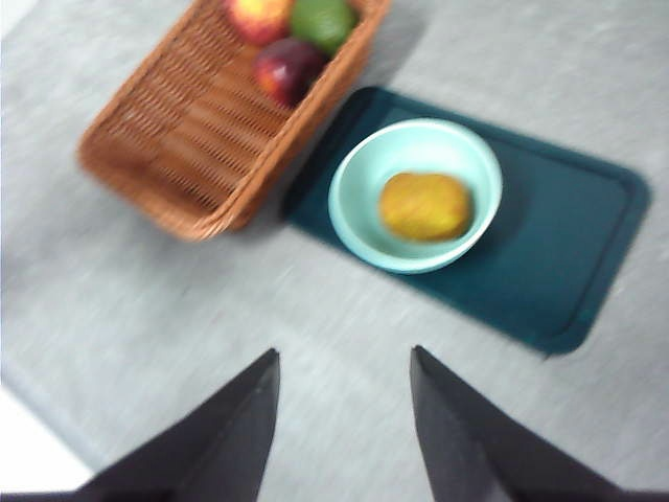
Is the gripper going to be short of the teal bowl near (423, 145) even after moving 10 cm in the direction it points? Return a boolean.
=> true
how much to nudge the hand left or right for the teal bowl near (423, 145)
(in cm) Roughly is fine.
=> right 6 cm
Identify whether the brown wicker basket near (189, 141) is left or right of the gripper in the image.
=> left
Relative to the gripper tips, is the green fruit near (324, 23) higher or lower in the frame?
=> higher
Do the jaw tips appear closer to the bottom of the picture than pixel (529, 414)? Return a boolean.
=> false
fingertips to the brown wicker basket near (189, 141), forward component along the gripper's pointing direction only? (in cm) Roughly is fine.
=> 38 cm
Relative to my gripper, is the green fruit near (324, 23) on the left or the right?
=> left
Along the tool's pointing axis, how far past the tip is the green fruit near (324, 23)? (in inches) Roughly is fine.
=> 14 in
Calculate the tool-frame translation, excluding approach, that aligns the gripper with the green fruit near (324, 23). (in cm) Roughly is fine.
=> left 2 cm; up 11 cm
